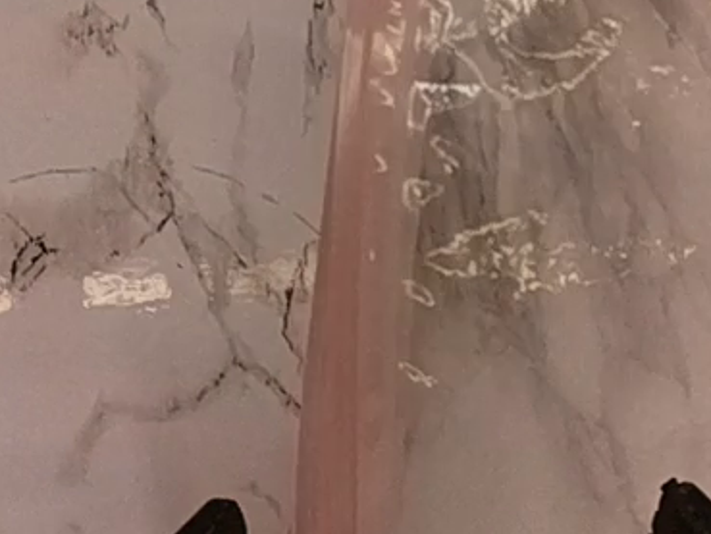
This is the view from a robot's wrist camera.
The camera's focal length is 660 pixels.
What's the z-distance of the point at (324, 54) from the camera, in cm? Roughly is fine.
Roughly 19 cm.
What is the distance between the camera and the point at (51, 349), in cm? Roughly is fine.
Roughly 15 cm.
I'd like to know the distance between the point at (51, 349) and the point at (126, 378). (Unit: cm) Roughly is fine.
Roughly 2 cm.
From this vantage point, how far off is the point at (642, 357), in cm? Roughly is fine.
Roughly 24 cm.
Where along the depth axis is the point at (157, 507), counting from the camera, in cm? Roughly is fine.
Roughly 16 cm.
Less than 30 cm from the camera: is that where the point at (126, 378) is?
Yes.
